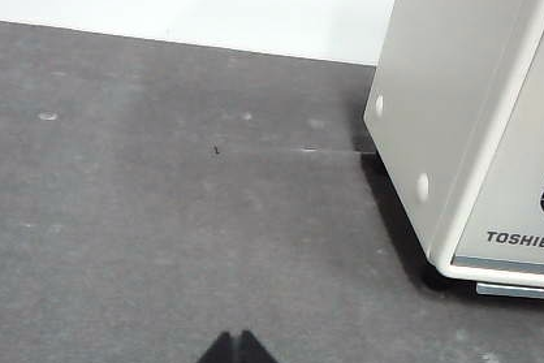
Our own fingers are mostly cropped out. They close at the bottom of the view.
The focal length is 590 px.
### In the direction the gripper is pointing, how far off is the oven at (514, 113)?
169mm

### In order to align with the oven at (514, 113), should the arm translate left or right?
Right

